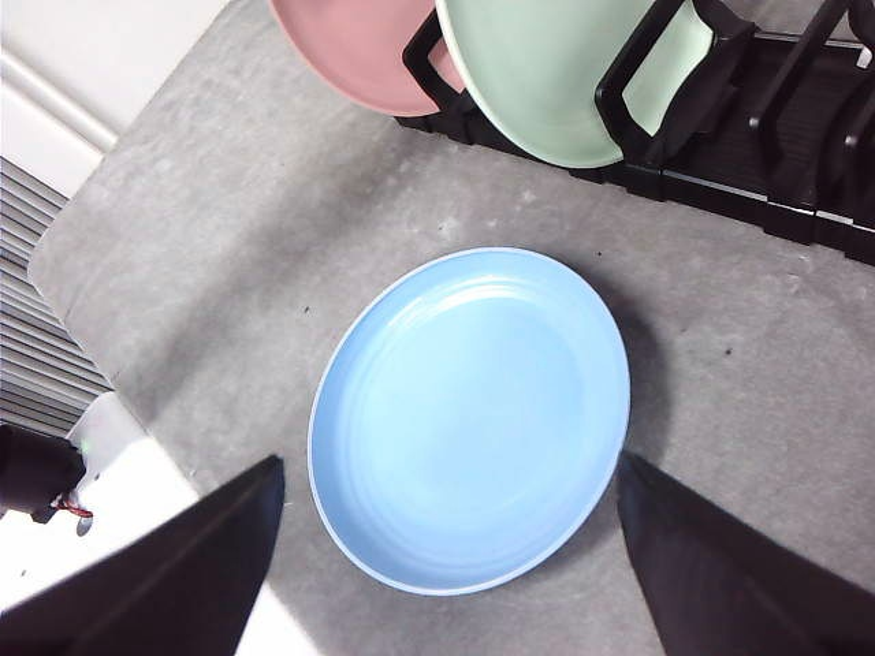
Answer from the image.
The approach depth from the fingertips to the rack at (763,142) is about 187 mm.
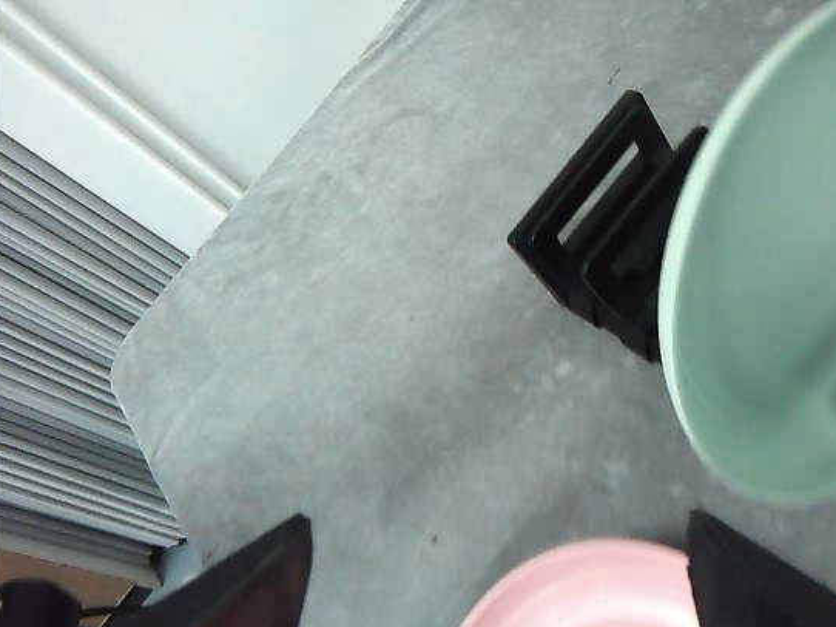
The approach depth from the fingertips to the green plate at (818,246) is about 177 mm.
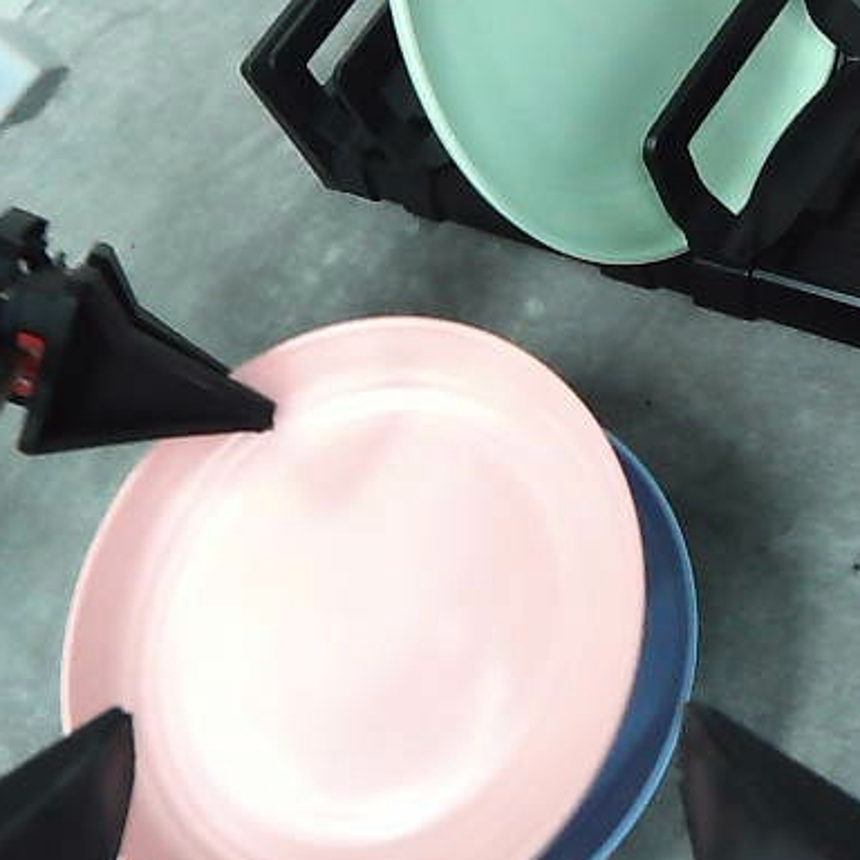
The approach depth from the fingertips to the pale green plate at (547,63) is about 264 mm.
